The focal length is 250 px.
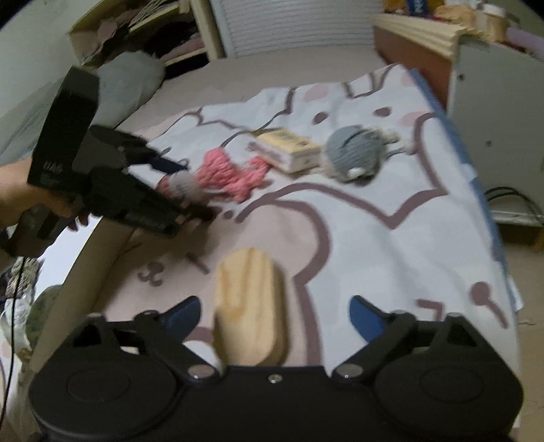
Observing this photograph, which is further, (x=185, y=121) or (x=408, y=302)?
(x=185, y=121)

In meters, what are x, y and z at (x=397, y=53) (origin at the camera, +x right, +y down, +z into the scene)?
(0.257, -0.390, 0.392)

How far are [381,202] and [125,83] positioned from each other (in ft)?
3.428

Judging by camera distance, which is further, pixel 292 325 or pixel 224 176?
pixel 224 176

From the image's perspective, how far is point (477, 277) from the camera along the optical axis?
0.438 feet

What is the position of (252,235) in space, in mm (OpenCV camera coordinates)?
(-22, -1, 225)

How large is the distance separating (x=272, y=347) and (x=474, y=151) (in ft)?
1.054

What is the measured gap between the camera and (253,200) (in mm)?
256

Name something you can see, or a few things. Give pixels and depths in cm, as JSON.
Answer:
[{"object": "pale wooden block", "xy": [249, 306], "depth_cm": 15.8}]

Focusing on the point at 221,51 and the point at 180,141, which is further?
the point at 221,51

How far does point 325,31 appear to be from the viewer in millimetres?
729

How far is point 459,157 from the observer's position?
0.635 feet

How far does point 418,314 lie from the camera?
13.6 cm

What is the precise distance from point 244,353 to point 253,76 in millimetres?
701

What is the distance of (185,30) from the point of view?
2.940ft

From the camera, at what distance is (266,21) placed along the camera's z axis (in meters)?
0.738

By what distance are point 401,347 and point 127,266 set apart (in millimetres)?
264

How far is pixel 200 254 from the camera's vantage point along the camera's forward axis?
0.227 meters
